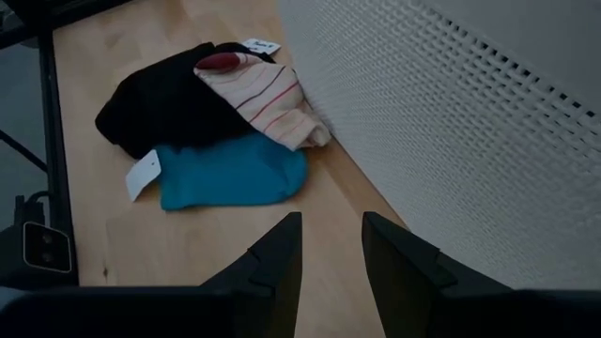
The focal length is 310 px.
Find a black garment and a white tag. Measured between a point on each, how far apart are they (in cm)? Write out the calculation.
Black garment: at (163, 109), depth ≈ 31.5 cm
White tag: at (145, 172), depth ≈ 31.8 cm
Offset in the image plane ≈ 6.9 cm
Depth offset = 31.8 - 31.5 = 0.3 cm
Straight-line distance = √(offset in the image plane² + depth offset²) = √(6.9² + 0.3²) = 6.9 cm
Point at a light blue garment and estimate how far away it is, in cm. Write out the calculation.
Position in the image: (245, 172)
Edges: (160, 177), (307, 164)
Apparent span = √((307 - 160)² + (177 - 164)²) = 148 px
Physical span ≈ 15.4 cm
Distance from the camera = focal length × physical span / apparent span = 310 × 15.4 / 148 = 32.3 cm
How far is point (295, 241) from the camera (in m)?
0.08
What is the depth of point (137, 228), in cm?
29.7
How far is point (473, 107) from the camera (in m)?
0.13
